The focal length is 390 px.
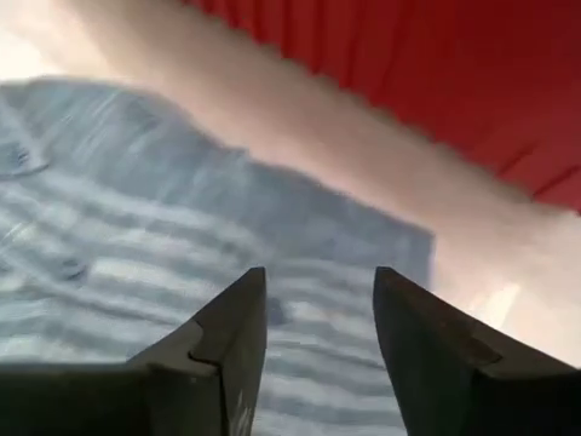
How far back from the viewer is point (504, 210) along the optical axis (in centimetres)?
33.7

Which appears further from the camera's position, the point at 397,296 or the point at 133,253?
the point at 133,253

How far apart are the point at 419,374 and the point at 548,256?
0.307 metres

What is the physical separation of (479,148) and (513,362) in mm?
299

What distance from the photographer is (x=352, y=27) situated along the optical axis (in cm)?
29.9

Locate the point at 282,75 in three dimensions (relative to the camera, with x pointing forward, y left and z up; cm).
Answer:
(39.1, 0.8, 14.2)

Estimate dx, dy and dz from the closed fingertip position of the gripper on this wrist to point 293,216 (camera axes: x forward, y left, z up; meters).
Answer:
(0.222, 0.006, 0.020)

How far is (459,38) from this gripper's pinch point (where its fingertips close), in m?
0.220

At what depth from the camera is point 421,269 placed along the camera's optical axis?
31.5 cm

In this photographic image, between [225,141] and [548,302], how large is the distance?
0.301 meters

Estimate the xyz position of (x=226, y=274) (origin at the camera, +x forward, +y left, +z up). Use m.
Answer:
(0.310, 0.051, -0.045)

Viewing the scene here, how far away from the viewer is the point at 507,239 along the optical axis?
32.7 centimetres

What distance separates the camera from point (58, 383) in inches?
1.35

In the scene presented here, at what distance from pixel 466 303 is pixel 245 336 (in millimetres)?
282

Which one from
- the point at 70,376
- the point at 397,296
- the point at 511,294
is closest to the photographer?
the point at 70,376

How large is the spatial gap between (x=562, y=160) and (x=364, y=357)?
0.650 ft

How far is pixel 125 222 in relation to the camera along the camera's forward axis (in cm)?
32.3

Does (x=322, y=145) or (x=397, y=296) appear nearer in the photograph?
(x=397, y=296)

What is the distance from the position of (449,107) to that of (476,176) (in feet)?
0.250

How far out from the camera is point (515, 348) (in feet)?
0.212

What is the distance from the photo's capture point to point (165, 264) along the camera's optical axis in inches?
12.28

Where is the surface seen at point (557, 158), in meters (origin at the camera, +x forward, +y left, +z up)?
(0.280, -0.189, 0.043)

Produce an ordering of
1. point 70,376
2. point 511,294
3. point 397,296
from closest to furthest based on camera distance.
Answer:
point 70,376
point 397,296
point 511,294

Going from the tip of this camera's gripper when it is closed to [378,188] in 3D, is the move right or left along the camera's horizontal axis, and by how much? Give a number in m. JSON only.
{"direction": "right", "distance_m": 0.068}

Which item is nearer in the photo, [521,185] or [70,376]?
[70,376]

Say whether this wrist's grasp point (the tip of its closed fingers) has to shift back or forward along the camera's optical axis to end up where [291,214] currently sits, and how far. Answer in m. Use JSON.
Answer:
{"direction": "forward", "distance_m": 0.223}

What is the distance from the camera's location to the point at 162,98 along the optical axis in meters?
0.378
